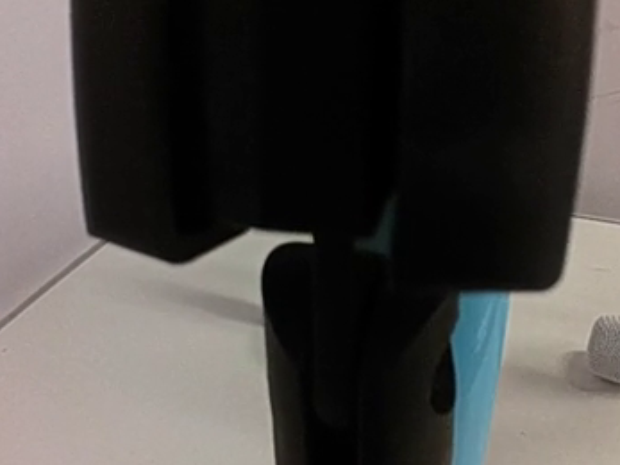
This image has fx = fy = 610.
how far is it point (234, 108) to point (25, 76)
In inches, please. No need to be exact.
21

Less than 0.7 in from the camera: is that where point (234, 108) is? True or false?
False.

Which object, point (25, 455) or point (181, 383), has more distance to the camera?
point (181, 383)

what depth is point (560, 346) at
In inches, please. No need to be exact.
16

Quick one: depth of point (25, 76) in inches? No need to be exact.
20

